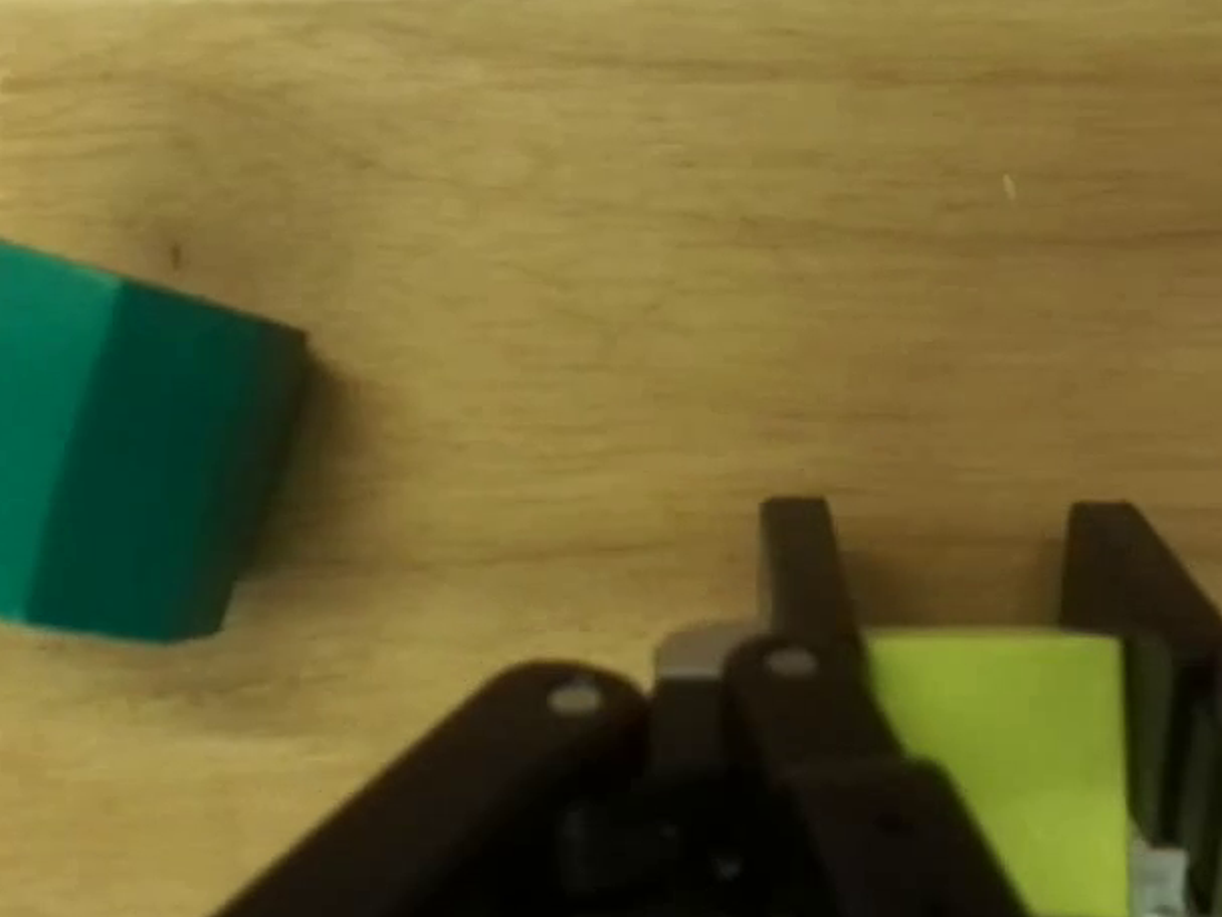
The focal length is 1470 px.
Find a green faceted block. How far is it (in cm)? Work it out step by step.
Pixel: (89, 435)
Edge pixels: (33, 624), (136, 281)
Size in the image = sqrt((136 - 33)^2 + (624 - 281)^2) = 358 px
Physical size ≈ 3.6 cm
Depth = focal length * physical size / size in the image = 1470 * 3.6 / 358 = 14.8 cm
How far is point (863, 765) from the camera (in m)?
0.10
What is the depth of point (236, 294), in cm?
18.6
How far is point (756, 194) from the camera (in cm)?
18.1
